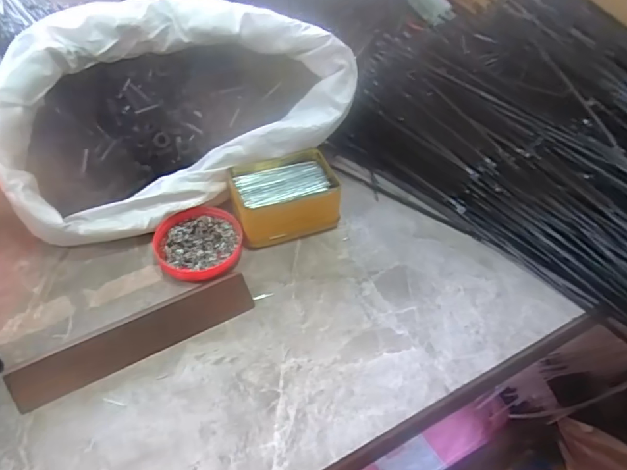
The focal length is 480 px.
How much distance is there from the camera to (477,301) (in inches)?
19.08

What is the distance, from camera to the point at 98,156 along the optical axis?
21.05 inches

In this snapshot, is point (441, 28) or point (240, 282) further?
point (441, 28)

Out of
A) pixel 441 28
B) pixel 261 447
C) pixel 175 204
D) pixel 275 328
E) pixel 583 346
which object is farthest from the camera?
pixel 583 346

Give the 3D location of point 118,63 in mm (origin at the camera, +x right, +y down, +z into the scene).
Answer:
(-237, -209, 567)

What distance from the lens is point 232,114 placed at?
1.828 ft

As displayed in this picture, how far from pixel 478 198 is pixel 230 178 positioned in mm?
273

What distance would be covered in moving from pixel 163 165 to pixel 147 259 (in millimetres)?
111

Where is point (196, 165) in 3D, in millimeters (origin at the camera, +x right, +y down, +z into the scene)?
(-130, -77, 522)

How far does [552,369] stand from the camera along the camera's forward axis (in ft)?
2.741

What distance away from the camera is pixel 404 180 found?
593 millimetres

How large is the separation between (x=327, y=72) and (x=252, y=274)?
23.3cm

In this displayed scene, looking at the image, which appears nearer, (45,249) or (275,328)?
(275,328)

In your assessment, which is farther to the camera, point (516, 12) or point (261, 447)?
point (516, 12)

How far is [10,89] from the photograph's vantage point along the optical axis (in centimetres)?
48.3

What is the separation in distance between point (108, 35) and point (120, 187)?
0.565 ft

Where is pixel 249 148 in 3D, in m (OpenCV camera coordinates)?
(-0.071, -0.095, 0.524)

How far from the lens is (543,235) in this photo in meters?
0.516

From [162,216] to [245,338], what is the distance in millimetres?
163

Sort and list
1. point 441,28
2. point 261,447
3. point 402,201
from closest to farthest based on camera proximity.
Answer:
1. point 261,447
2. point 402,201
3. point 441,28

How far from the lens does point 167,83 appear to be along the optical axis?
57.1cm

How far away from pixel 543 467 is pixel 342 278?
2.924ft

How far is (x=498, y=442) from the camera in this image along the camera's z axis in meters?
1.085
